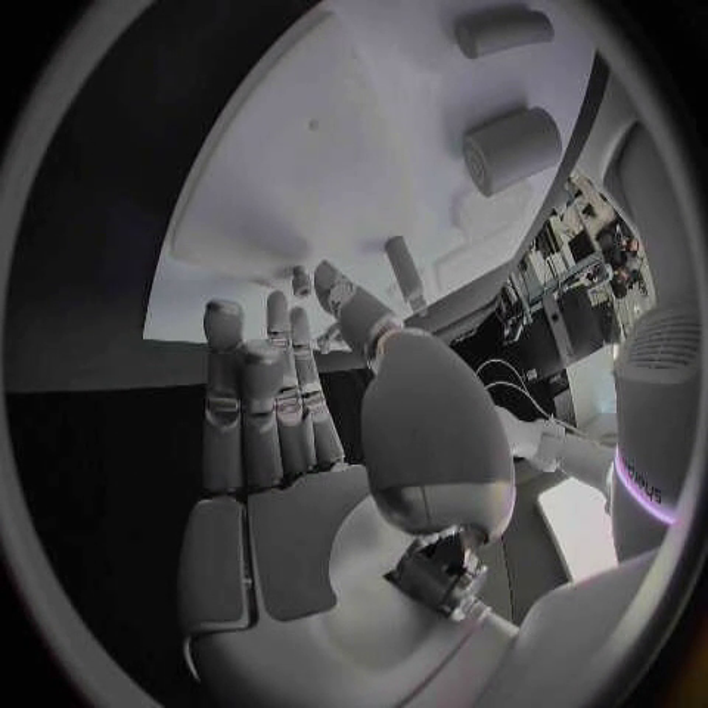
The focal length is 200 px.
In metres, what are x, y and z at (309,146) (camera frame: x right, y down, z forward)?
(-0.019, -0.077, 0.072)

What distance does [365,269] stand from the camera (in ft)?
0.617

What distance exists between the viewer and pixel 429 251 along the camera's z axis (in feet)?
0.639

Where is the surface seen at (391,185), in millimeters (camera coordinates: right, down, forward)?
(28, -88, 110)

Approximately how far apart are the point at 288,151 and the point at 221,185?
1.31 inches

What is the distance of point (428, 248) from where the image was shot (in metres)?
0.189

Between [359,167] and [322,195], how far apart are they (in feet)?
0.081

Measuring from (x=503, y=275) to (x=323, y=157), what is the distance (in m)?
0.491

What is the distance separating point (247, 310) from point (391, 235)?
0.138 m

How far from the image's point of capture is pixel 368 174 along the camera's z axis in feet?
0.324

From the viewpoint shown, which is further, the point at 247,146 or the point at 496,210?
the point at 496,210

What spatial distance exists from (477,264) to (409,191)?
21.3 cm

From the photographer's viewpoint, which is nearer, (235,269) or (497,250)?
(235,269)

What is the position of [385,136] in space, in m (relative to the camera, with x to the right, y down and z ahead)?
(0.019, -0.091, 0.080)

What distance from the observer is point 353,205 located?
0.117 metres

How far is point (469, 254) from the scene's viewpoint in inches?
8.77

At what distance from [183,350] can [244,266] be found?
130 mm

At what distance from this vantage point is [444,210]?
0.143m

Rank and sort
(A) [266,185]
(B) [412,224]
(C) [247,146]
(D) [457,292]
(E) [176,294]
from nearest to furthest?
(C) [247,146] → (A) [266,185] → (E) [176,294] → (B) [412,224] → (D) [457,292]

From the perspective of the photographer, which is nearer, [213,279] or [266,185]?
[266,185]

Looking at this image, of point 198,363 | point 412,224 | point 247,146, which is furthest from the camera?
point 198,363

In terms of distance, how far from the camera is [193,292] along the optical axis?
0.116m

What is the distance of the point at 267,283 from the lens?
0.149 m
